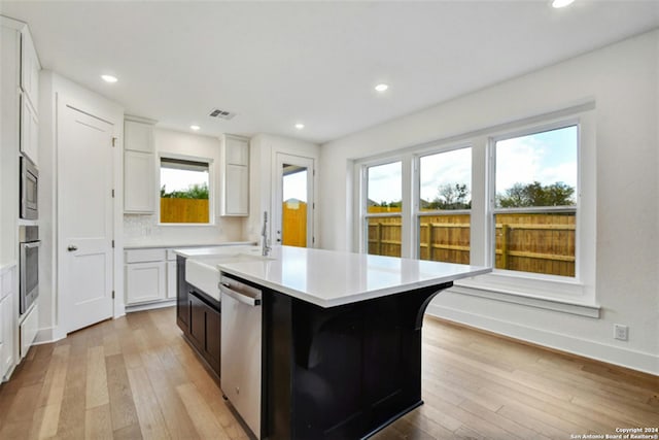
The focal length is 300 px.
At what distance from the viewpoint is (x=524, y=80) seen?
9.87 ft

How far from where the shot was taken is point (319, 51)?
2.62 meters

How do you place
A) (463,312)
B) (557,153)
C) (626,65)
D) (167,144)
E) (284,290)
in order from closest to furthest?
(284,290) → (626,65) → (557,153) → (463,312) → (167,144)

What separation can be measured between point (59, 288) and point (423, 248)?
418cm

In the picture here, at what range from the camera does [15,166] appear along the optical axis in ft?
7.55

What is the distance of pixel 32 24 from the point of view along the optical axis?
2.31 meters

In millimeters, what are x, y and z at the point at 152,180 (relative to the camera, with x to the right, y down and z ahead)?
(-2507, -555, 4324)

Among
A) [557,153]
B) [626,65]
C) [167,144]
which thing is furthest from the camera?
[167,144]

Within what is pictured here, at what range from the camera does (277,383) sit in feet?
4.78

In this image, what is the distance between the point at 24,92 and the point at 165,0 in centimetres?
146

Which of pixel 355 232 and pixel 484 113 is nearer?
pixel 484 113

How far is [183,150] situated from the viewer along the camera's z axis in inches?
193

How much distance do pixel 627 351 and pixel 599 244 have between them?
86 centimetres

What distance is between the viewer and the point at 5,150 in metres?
2.25

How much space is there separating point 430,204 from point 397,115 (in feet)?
4.23

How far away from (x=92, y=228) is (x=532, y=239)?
15.7 ft

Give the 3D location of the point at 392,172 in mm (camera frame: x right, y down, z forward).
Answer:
(970, -725, 4664)

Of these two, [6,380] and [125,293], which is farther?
[125,293]

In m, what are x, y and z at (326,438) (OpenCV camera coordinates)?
(-0.01, 1.06, 1.48)

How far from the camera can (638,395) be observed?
81.1 inches

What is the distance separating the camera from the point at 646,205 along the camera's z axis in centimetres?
235

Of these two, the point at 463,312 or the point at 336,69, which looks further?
the point at 463,312

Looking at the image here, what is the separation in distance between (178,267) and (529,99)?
12.6 feet
